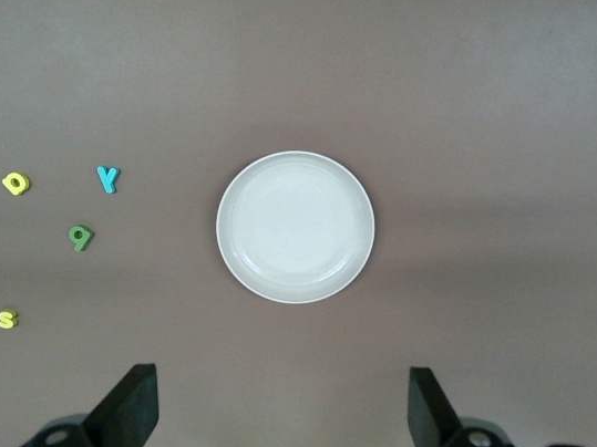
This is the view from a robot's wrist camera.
For this image, determine the depth of point x=30, y=186.
1: 1.812 m
2: 0.552 m
3: 1.000 m
4: 0.304 m
Answer: 2
In the actual world, point x=377, y=426 is how far from point x=30, y=186?
1: 0.191 m
2: 0.581 m
3: 0.333 m
4: 0.109 m
Answer: 2
Need depth of point x=261, y=247 from the camera.
1: 0.564 m
2: 0.791 m
3: 1.111 m
Answer: 1
Could you estimate how far point x=486, y=225 is from the camera?
1: 0.859 m
2: 0.556 m
3: 1.326 m
4: 0.360 m
Answer: 2
Distance from camera: which is greater, point x=564, y=139 or point x=377, y=426?
1: point x=564, y=139
2: point x=377, y=426
Answer: 2
Along the viewing direction, how far away is point x=593, y=228?
1: 0.279 m
2: 0.555 m
Answer: 2
If you measured straight from point x=486, y=225 to point x=261, y=247 with a ruler, what would you get?
1: 0.589 m
2: 0.151 m
3: 0.298 m
4: 0.076 m
Answer: 3
